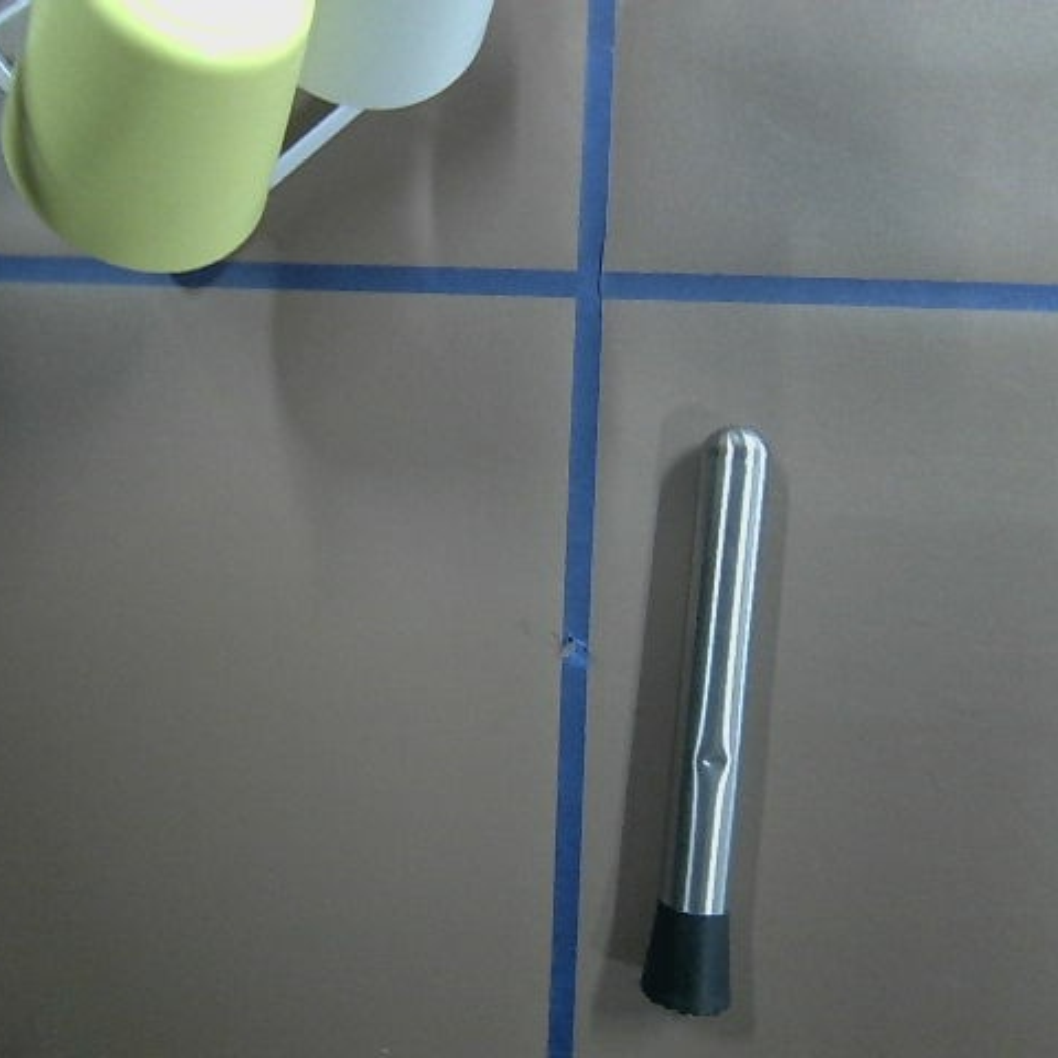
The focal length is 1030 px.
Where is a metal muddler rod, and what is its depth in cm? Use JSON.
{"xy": [708, 728], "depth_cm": 36.3}
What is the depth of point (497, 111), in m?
0.372
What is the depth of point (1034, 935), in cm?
38.3
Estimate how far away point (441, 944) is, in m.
0.390
